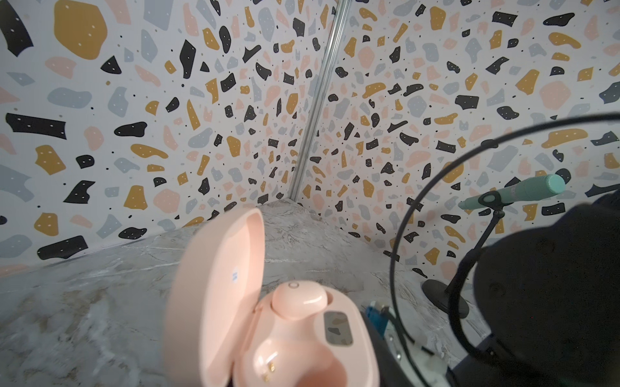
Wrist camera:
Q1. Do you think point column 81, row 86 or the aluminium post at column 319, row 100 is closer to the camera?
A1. point column 81, row 86

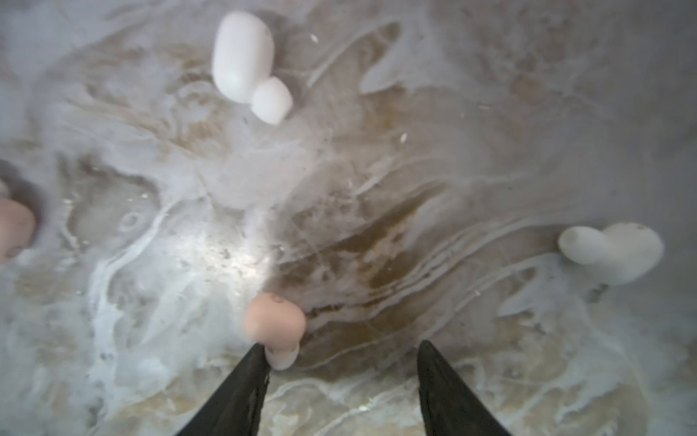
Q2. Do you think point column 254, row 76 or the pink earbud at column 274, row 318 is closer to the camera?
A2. point column 254, row 76

